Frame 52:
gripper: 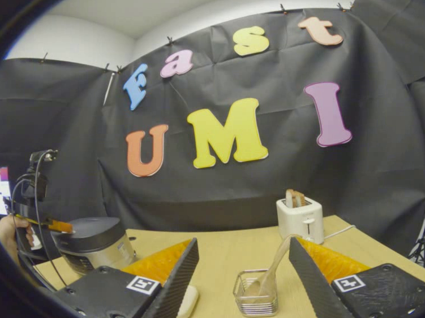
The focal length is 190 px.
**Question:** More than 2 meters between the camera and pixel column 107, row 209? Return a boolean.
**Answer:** False

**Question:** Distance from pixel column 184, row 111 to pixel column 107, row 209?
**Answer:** 0.942 meters

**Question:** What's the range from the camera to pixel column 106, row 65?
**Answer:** 1.241 meters

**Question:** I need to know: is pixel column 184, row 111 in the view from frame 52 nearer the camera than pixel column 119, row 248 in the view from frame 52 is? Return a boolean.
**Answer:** False

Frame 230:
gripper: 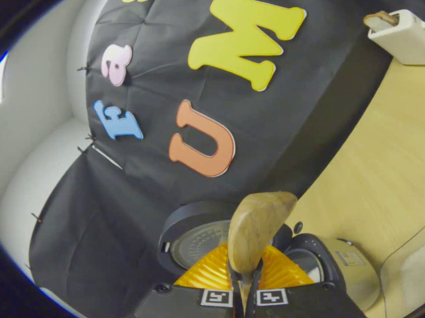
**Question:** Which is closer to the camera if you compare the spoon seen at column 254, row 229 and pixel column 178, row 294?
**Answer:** Pixel column 178, row 294

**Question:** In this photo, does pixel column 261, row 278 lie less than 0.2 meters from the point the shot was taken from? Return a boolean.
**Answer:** True

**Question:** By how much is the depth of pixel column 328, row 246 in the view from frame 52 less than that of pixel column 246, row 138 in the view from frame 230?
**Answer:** 0.269 meters

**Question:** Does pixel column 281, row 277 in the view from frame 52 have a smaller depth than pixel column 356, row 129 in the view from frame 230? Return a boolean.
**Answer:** True

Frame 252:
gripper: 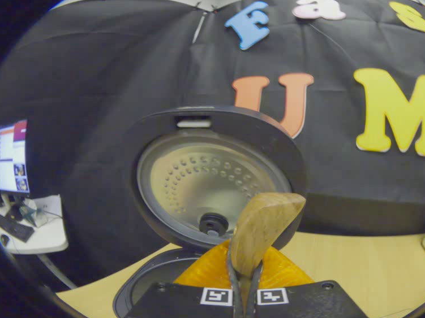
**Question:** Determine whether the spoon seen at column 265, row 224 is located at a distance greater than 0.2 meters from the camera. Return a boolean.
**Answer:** False

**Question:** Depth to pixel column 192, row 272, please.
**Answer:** 0.090 meters

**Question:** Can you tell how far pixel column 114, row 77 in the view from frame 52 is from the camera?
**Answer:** 1.300 meters

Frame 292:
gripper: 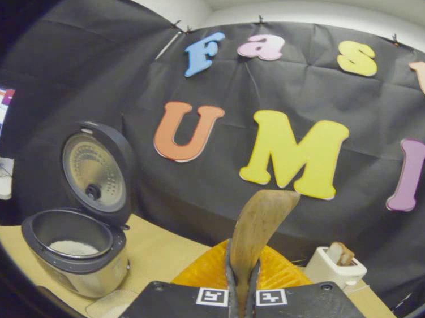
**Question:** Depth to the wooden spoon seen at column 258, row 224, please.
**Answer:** 0.095 meters

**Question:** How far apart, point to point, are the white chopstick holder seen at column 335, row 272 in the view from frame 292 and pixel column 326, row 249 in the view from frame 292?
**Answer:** 0.184 meters

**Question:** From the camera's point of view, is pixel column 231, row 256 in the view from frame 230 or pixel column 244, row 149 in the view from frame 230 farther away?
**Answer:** Pixel column 244, row 149 in the view from frame 230

